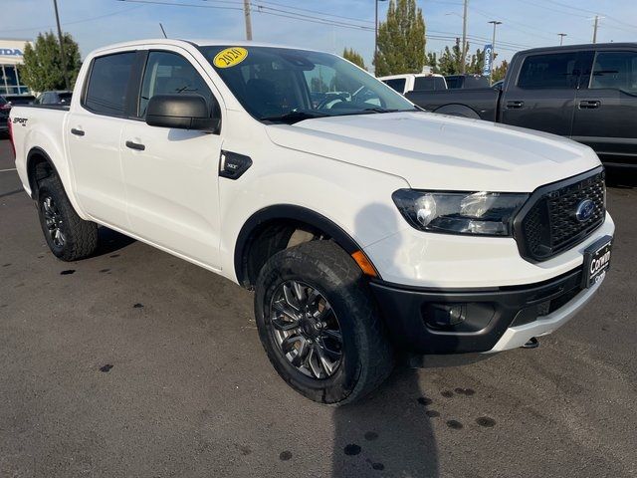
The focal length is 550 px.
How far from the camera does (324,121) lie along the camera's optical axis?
9.63 feet

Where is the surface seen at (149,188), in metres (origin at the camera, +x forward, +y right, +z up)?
(3.57, -1.10, 0.33)

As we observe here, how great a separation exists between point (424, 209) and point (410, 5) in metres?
44.2

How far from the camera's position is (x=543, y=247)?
92.7 inches

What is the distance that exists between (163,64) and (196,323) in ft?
5.75

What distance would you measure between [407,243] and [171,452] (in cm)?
140

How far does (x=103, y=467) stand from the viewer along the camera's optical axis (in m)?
2.36

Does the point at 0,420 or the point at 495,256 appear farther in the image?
the point at 0,420

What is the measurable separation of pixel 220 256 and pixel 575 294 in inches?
74.3

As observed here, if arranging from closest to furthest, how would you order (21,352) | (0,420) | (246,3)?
1. (0,420)
2. (21,352)
3. (246,3)

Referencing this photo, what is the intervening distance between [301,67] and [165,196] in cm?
125

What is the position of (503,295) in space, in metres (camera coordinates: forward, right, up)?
(2.24, 0.76, -0.23)

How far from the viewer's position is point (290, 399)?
2.84 m

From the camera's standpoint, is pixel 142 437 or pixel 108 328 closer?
pixel 142 437

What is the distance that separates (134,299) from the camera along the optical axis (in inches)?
164

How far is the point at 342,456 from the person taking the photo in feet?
7.93

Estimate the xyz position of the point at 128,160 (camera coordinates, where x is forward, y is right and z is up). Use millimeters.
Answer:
(3689, -1278, 527)

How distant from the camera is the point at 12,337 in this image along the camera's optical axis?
11.7 ft

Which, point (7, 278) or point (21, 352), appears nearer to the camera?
point (21, 352)

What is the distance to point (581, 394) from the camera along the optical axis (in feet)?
9.24

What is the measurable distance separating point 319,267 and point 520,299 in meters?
0.87

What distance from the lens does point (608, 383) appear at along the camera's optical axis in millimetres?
2902

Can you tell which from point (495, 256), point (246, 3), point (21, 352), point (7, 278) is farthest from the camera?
point (246, 3)
